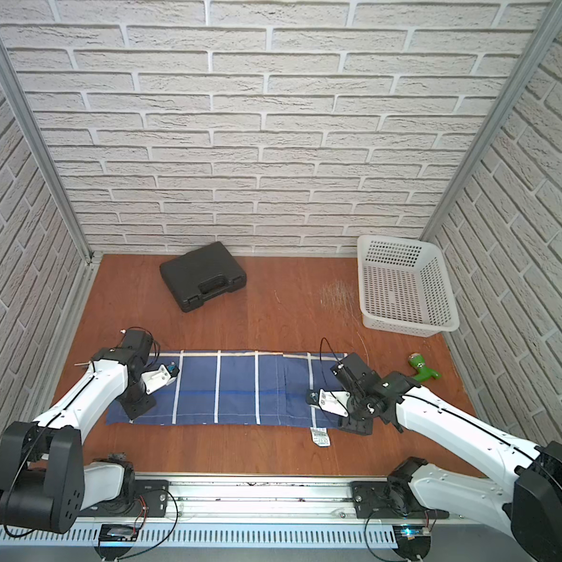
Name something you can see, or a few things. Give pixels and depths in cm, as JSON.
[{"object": "black plastic tool case", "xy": [205, 272], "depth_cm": 111.5}]
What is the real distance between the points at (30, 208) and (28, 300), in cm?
24.9
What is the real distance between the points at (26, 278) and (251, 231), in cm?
69.2
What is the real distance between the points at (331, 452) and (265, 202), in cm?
73.6
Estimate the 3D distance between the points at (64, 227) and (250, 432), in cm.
85.4
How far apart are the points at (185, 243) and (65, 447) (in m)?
0.890
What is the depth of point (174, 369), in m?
0.821
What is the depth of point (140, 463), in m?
0.808
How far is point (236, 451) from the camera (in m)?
0.823
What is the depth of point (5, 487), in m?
0.417
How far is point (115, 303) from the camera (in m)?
1.103
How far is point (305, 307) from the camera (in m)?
1.094
